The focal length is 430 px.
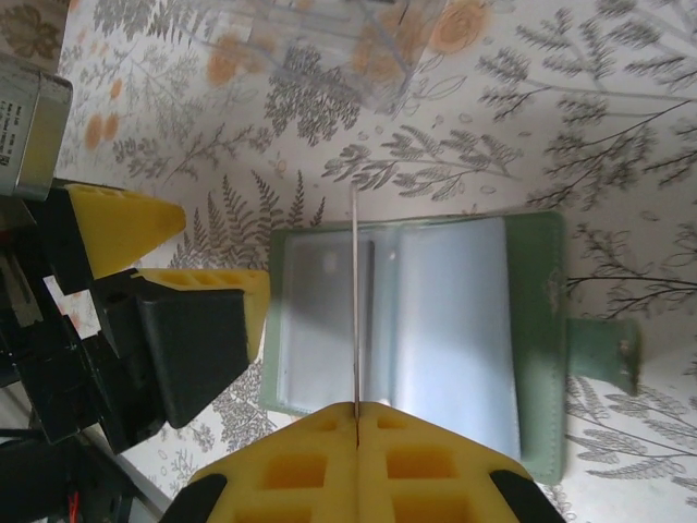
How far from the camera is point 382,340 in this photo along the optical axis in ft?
0.68

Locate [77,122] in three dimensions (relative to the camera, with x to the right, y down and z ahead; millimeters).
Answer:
(-308, -156, 472)

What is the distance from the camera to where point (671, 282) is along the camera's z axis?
14.5 cm

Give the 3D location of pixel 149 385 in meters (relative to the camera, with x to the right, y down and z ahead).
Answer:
(-0.073, 0.045, 0.152)

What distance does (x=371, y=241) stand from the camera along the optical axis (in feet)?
0.72

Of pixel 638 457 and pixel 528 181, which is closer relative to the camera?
pixel 638 457

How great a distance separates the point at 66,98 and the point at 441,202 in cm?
15.2

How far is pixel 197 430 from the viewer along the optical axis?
0.29 metres

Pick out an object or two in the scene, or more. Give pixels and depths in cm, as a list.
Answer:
- holder (327,44): 25.5 cm

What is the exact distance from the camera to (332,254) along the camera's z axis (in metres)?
0.23

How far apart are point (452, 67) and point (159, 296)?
0.17 m

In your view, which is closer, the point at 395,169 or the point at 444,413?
the point at 444,413

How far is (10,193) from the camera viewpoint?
0.14 m

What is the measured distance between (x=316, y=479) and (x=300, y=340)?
17.1 cm

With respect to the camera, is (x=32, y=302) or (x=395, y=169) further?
(x=395, y=169)

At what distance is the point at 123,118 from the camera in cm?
40.6

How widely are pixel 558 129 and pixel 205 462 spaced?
0.932 ft

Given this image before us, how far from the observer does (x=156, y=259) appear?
13.52 inches
